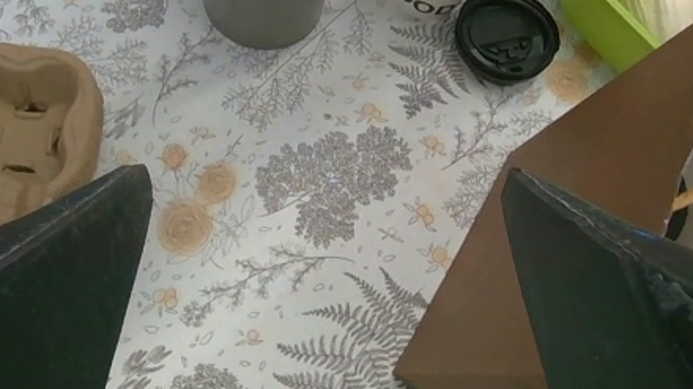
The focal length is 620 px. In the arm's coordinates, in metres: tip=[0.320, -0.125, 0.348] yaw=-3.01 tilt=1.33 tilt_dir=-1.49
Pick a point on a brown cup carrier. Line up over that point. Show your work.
Brown cup carrier: pixel (10, 117)
Spot straight below the gripper: (242, 327)
Offset right in the image ~ -0.174 m
Offset up in the image ~ 0.130 m
Image right, in the arm's axes = (cos(yaw), sin(yaw)) = (cos(-3.01), sin(-3.01)) = (-0.991, -0.131)
Image up, in the arm's axes = (-sin(yaw), cos(yaw)) = (0.131, -0.991)
Move = offset right * image right + offset up * image up = -0.174 * (-0.991, -0.131) + 0.130 * (0.131, -0.991) = (0.189, -0.106) m
Goal = tip + move = (0.320, -0.125) + (0.189, -0.106) = (0.509, -0.231) m
Distance to move = sqrt(0.189**2 + (-0.106)**2) = 0.217 m
Already lined up (within 0.02 m)? 0.217 >= 0.02, so no
